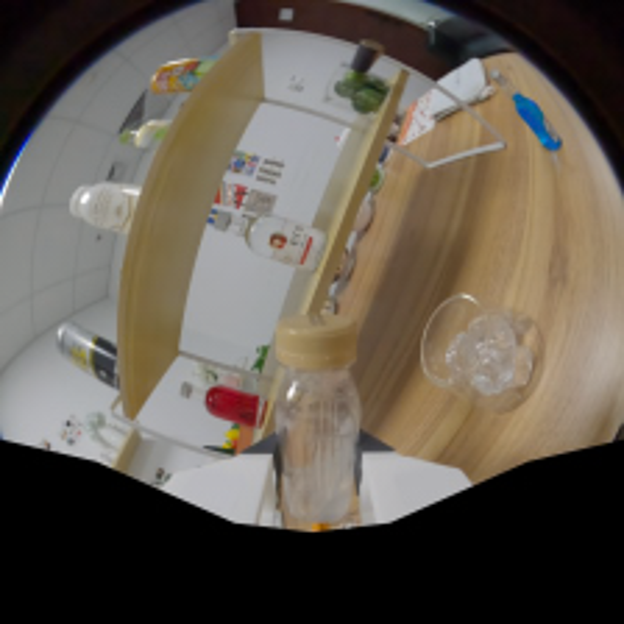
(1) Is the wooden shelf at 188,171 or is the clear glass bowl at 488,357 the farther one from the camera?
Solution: The wooden shelf.
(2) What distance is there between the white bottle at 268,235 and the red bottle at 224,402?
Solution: ~0.176 m.
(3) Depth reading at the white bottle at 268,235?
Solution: ~0.188 m.
